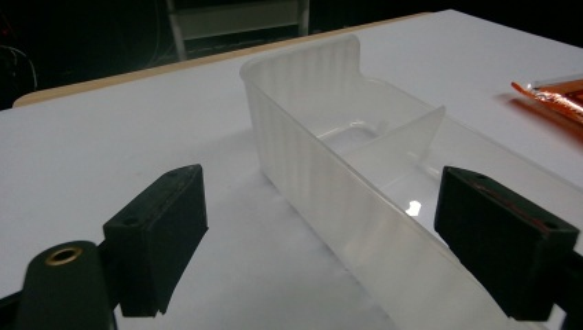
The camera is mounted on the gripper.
The container at (358, 158) lies at roughly 20 centimeters from the camera.
Point (492, 195) sits 8 centimeters from the camera.
The depth of point (70, 29) exceeds that of point (312, 138) by 123 centimeters.
Point (476, 253) and point (157, 33) differ in depth, and the closer of them is point (476, 253).
From where the picture was taken, point (453, 73) is about 41 centimeters away.
Measured from the camera, point (502, 65) is 44 centimeters away.
The distance of the container at (358, 158) from point (502, 65) is about 38 centimeters.
